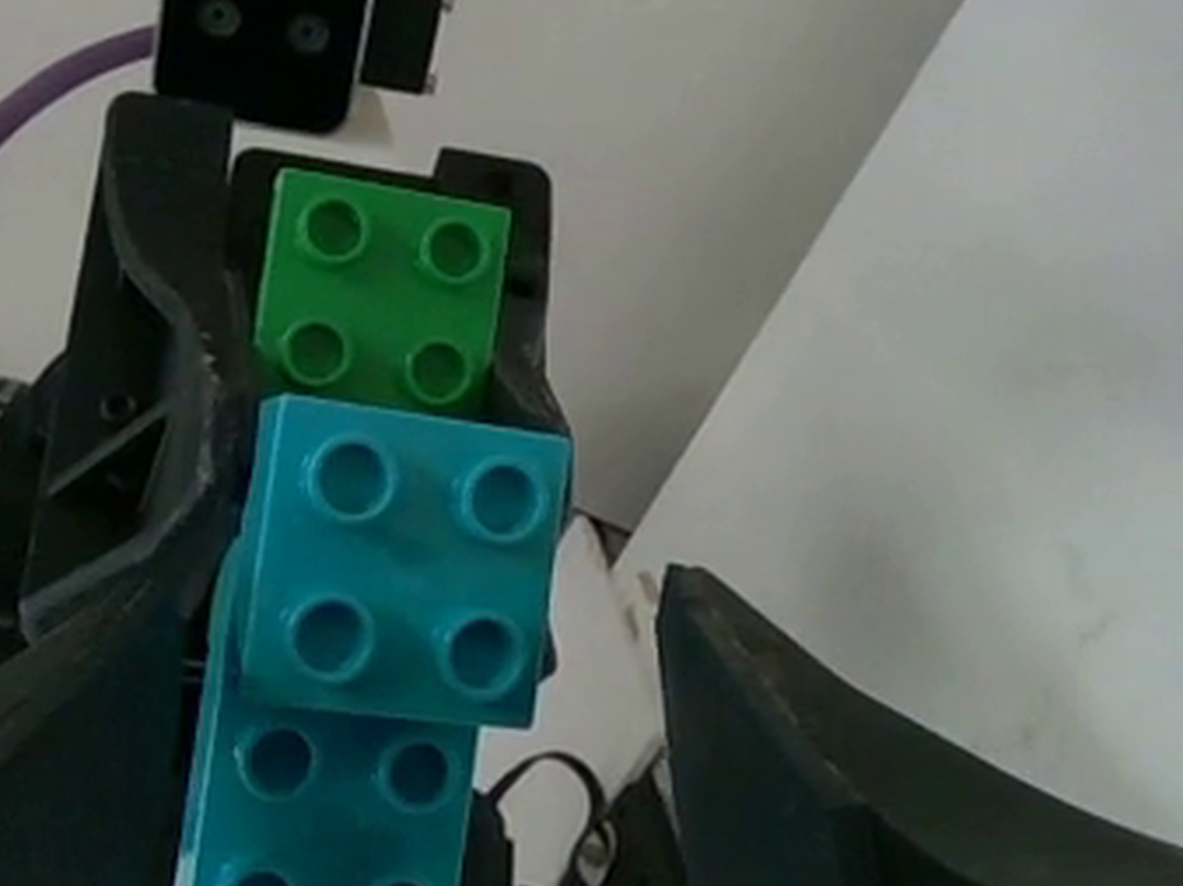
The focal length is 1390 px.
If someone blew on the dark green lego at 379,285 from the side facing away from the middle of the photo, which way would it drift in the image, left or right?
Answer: right
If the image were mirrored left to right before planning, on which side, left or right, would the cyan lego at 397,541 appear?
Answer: right
